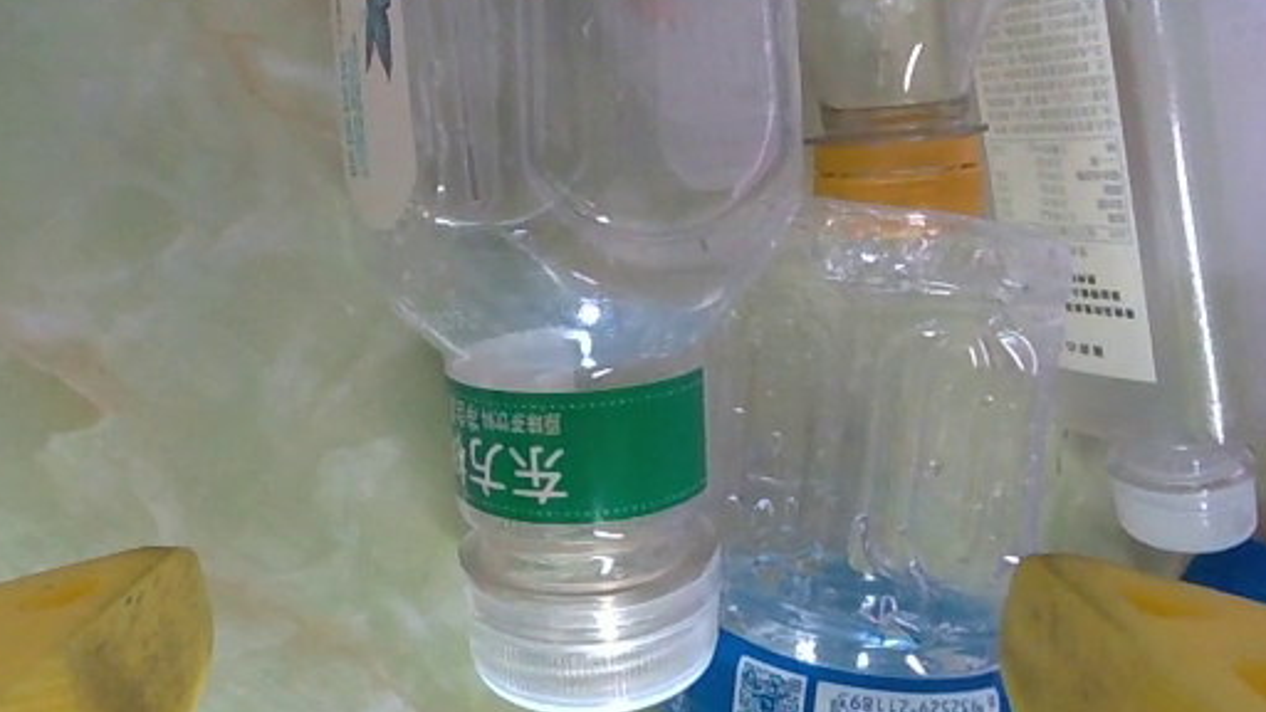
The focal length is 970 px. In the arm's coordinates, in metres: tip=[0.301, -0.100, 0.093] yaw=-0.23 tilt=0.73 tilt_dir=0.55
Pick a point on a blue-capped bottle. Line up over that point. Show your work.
Blue-capped bottle: at (881, 374)
Going straight down, the gripper lands at: (354, 405)
Error right in the image ≈ 0.067 m
Error up in the image ≈ 0.007 m
Image right, in the arm's axes = (cos(yaw), sin(yaw)) = (cos(-0.23), sin(-0.23)) = (0.974, -0.228)
Image up, in the arm's axes = (-sin(yaw), cos(yaw)) = (0.228, 0.974)
Move = error right * image right + error up * image up = 0.067 * (0.974, -0.228) + 0.007 * (0.228, 0.974) = (0.067, -0.008) m
Target = tip + move = (0.301, -0.100) + (0.067, -0.008) = (0.368, -0.108) m
Length of the move = sqrt(0.067^2 + (-0.008)^2) = 0.067 m
Lined up already (within 0.02 m)? 0.067 >= 0.02, so no
